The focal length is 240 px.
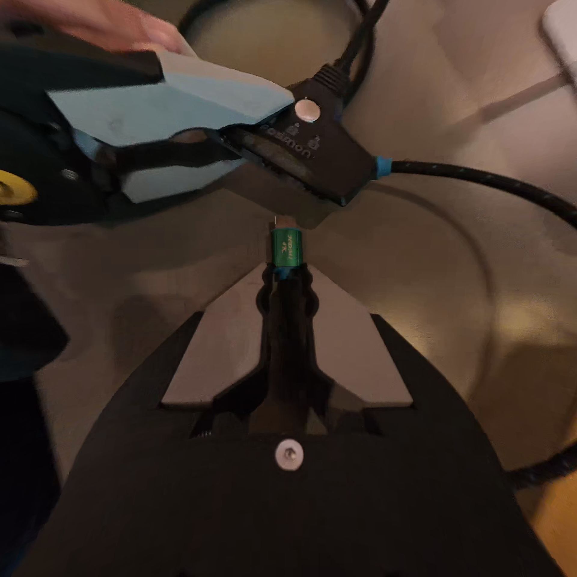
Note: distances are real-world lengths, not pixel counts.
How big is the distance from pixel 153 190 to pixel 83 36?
6.5 centimetres

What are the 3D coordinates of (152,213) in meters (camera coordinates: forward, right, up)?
(0.167, -0.094, 0.051)

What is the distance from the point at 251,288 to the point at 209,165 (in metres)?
0.084

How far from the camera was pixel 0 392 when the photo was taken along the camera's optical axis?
0.187 m

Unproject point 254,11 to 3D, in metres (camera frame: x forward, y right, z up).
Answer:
(0.205, -0.028, 0.235)

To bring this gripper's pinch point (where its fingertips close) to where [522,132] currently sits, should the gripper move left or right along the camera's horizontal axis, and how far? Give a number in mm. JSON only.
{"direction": "right", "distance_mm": 178}

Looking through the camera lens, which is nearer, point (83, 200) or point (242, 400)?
point (242, 400)

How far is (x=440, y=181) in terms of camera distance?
0.175 metres

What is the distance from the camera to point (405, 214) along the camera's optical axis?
17.0cm

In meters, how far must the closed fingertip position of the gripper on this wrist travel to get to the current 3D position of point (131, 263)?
0.103

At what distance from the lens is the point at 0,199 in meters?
0.113

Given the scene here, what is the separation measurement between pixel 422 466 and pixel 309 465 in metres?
0.023

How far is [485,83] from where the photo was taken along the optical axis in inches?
7.55

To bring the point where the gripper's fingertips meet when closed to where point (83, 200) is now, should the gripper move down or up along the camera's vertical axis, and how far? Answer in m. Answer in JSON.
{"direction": "up", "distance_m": 0.033}

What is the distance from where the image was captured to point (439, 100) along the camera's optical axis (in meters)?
0.188

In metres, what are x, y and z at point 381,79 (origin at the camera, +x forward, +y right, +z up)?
(0.192, 0.074, 0.166)

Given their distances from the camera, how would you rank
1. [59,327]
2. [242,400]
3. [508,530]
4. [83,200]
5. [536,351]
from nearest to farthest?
[508,530] → [242,400] → [59,327] → [83,200] → [536,351]

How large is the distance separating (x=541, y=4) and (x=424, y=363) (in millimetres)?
347

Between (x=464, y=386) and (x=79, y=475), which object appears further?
(x=464, y=386)

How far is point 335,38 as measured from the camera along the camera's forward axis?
20.0 centimetres

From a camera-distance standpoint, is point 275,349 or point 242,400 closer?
point 242,400

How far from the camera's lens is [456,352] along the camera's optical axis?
15.2 centimetres

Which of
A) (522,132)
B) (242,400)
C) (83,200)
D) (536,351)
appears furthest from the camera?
(522,132)

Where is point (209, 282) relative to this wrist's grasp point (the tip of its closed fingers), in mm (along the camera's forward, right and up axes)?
(5, -51, -10)

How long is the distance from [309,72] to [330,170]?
0.126m

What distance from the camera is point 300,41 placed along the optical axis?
0.199m

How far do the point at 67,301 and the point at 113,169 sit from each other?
88mm
